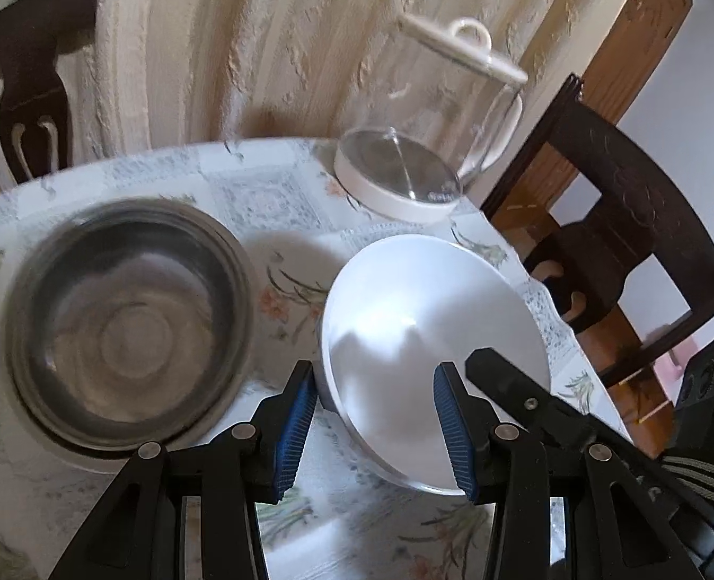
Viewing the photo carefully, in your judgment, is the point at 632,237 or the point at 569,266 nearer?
the point at 632,237

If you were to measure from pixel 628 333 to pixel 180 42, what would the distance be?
2406mm

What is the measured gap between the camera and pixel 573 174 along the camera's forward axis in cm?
160.3

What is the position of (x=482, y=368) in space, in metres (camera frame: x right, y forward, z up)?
(0.056, 0.137, -0.036)

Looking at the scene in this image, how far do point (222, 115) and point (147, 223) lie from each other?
0.40 metres

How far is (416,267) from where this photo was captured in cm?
16.2

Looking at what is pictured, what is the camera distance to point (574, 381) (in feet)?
0.89

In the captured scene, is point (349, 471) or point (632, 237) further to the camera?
point (632, 237)

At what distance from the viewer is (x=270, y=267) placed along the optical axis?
24.0cm

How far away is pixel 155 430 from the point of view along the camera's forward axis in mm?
116

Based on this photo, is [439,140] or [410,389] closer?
[410,389]

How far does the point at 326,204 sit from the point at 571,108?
36.7cm

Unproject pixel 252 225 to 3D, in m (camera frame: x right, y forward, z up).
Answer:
(-0.088, 0.258, 0.053)

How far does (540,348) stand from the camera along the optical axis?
14.5 cm

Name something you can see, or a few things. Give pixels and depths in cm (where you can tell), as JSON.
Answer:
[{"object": "steel bowl", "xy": [125, 327], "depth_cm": 16.7}, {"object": "cream curtain", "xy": [241, 31], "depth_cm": 34.6}, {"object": "glass kettle", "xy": [427, 136]}, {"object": "white bowl", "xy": [427, 327], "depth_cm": 17.8}, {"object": "flowered tablecloth", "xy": [279, 189], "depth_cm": 29.2}, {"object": "pale plate", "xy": [88, 460]}]

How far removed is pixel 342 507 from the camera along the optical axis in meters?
0.16

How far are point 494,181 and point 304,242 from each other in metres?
0.35

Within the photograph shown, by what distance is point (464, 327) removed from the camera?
172 mm
